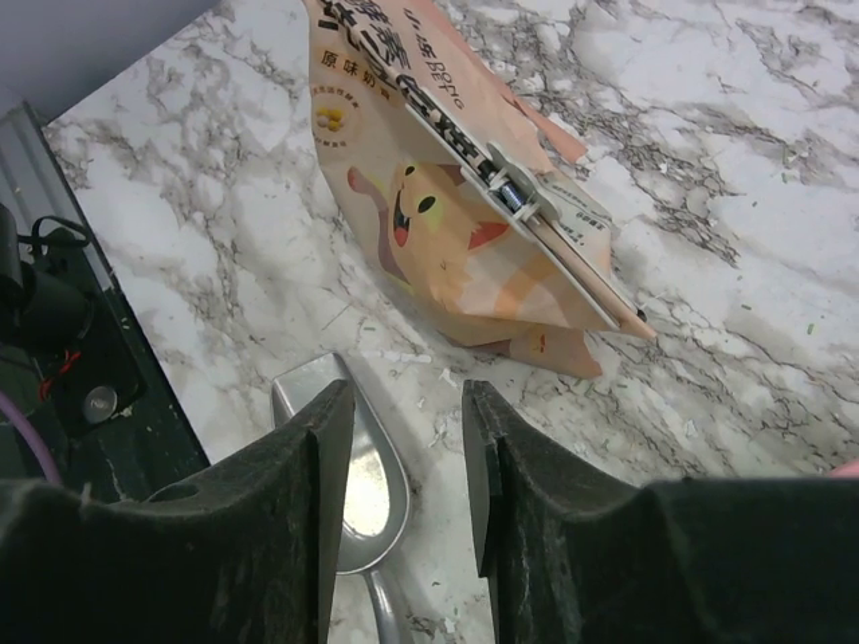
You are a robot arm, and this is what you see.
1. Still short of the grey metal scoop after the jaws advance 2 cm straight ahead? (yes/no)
Yes
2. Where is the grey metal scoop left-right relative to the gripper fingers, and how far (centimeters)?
left: 2.8
